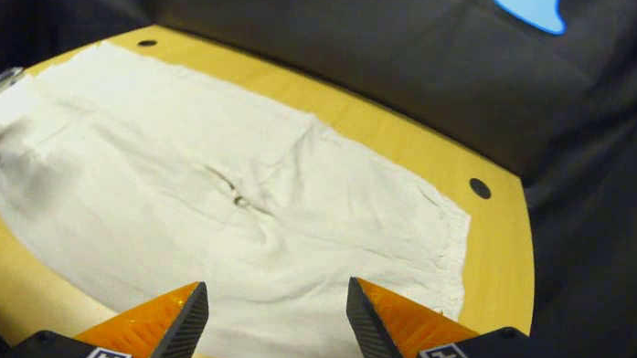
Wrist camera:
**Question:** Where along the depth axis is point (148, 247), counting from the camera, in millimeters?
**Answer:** 229 millimeters

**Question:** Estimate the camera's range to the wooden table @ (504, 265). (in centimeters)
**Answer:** 36.7 centimeters

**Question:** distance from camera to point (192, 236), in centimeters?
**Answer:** 25.1 centimeters

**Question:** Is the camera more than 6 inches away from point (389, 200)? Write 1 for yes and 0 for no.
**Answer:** 1

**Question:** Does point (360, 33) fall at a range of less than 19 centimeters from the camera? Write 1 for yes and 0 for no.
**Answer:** 0

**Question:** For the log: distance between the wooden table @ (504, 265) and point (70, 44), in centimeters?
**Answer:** 128.4 centimeters

